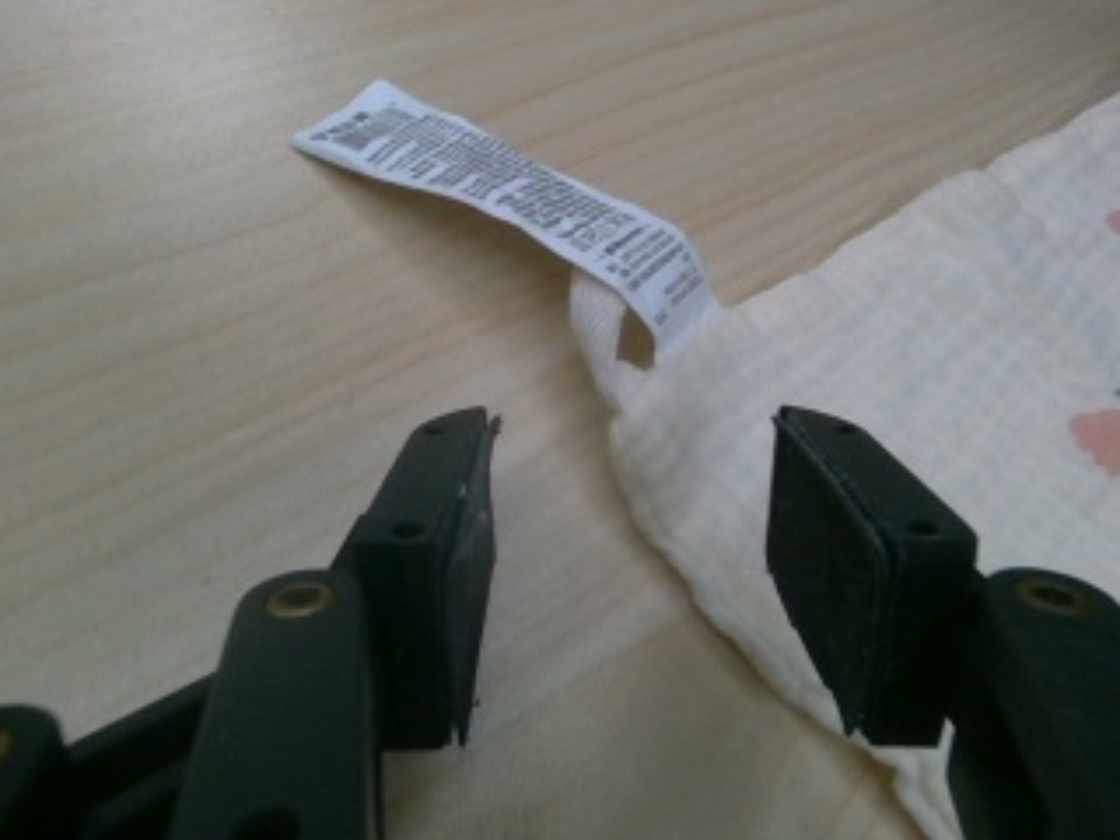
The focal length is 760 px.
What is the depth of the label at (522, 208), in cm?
16.0
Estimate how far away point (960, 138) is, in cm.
21.4
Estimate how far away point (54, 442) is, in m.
0.113
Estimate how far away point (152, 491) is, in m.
0.113
